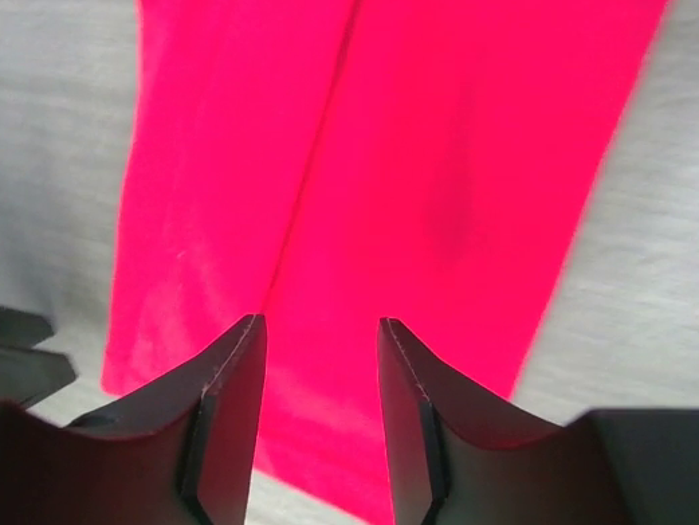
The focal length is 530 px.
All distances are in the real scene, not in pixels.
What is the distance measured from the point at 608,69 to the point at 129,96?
0.597 ft

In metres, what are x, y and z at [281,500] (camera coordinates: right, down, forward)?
(-0.034, 0.118, 0.257)

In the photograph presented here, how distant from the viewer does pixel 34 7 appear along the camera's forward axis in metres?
0.222

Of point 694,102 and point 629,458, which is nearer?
point 629,458

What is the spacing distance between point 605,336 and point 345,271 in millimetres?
96

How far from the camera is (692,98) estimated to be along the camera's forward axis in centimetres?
15.8

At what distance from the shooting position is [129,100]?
220 mm

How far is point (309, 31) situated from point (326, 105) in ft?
0.084

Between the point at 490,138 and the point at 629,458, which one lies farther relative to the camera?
the point at 490,138

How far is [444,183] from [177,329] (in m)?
0.135

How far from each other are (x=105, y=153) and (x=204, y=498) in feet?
0.649

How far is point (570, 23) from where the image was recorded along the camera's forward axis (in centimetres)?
16.0

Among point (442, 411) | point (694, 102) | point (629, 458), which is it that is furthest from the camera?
point (694, 102)

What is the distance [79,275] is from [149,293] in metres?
0.052

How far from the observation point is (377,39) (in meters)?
0.176

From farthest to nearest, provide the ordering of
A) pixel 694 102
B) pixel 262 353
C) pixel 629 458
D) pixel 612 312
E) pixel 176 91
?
pixel 176 91, pixel 612 312, pixel 694 102, pixel 262 353, pixel 629 458

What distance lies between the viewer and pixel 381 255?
0.657ft

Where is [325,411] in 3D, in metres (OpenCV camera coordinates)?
(-0.011, 0.065, 0.227)

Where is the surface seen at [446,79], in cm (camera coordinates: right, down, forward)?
(3.2, -6.0, 17.4)

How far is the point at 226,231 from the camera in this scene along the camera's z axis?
21.5cm

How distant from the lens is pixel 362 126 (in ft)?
0.611

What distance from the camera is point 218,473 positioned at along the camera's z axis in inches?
3.33
